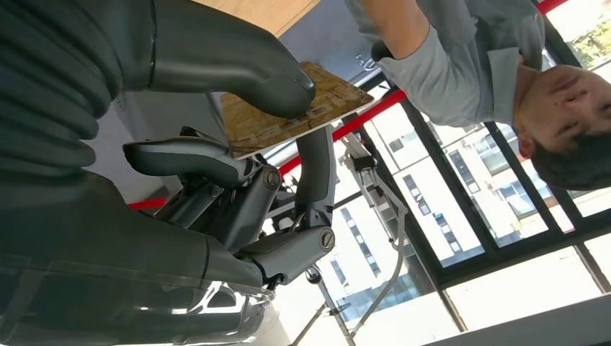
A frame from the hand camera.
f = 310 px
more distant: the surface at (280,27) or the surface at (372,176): surface at (372,176)
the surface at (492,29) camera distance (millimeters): 670
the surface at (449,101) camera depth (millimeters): 632
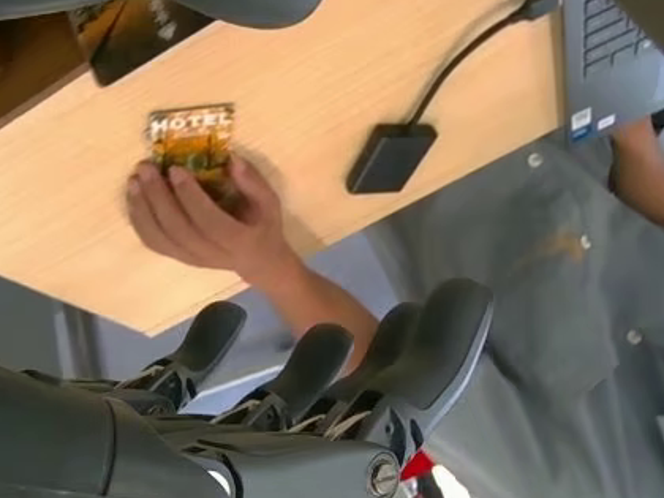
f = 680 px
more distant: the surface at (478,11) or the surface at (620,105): surface at (620,105)
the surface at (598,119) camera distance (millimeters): 597
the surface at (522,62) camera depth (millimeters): 509
